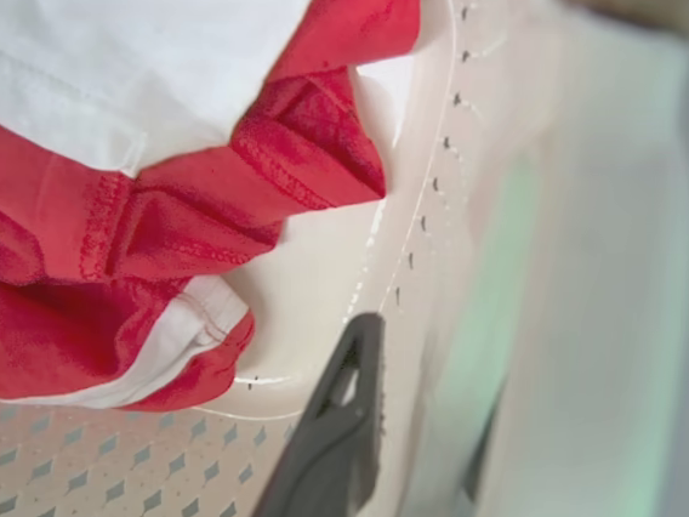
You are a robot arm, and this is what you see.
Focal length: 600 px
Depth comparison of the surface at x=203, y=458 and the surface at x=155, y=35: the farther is the surface at x=203, y=458.
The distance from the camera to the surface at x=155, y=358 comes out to 7.8 inches.
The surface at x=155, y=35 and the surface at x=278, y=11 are 1.3 inches apart.
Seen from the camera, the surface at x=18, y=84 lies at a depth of 6.4 inches.
